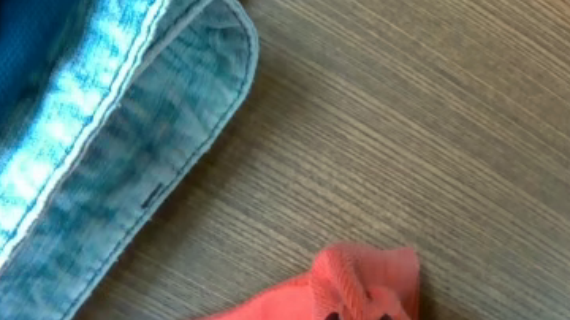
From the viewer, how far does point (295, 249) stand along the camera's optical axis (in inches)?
8.74

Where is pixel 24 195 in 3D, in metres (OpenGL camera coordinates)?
(-0.066, -0.009, -0.143)

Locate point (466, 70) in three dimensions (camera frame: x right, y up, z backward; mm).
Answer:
(86, 42, -233)

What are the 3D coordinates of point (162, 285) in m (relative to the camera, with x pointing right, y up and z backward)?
(-0.049, -0.051, -0.219)

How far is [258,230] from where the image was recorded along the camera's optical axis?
223 mm

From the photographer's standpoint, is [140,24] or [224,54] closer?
[140,24]

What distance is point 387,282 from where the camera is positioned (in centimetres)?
21.1

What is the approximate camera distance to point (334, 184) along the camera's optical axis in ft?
0.740

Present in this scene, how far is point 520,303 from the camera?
0.221 meters

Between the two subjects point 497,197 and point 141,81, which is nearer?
point 141,81

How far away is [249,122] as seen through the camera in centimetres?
22.8

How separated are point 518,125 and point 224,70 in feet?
0.449

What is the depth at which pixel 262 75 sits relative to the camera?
230mm

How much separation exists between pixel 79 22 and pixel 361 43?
0.130 meters

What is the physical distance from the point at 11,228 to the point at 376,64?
0.155m

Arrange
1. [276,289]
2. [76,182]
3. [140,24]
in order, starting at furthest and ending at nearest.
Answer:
[276,289] > [76,182] > [140,24]

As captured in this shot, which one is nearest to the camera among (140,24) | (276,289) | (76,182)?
(140,24)

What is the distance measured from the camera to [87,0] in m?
0.137

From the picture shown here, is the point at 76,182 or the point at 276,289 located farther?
the point at 276,289

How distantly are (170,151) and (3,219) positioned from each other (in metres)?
0.067

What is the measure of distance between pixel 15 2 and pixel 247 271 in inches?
5.22

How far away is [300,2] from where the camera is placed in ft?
0.770

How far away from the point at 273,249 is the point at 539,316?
125mm
